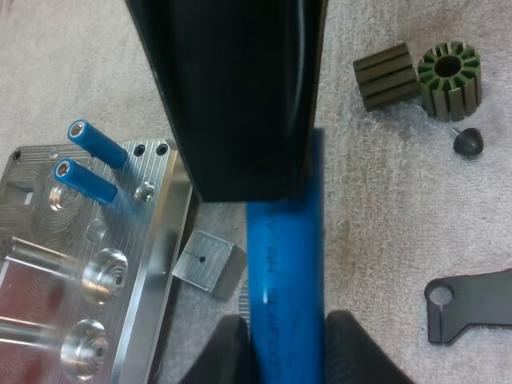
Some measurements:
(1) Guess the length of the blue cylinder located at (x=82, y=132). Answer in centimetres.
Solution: around 4.8 centimetres
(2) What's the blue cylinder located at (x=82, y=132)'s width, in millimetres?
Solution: 17 millimetres, roughly.
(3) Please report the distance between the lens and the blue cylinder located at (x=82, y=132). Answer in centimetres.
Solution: Estimated at 35.2 centimetres.
